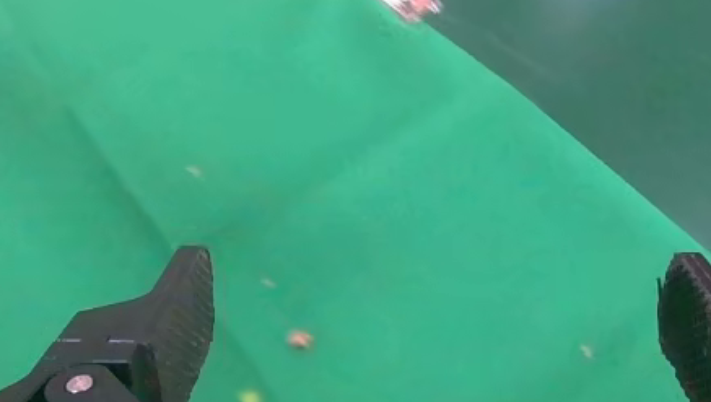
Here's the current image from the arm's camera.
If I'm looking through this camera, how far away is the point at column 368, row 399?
around 52 cm
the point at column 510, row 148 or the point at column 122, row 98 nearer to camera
the point at column 510, row 148
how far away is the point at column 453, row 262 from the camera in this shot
around 56 cm
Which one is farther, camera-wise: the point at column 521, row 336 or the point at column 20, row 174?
the point at column 20, row 174
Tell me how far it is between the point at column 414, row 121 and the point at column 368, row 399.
around 25 cm
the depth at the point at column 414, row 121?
around 64 cm
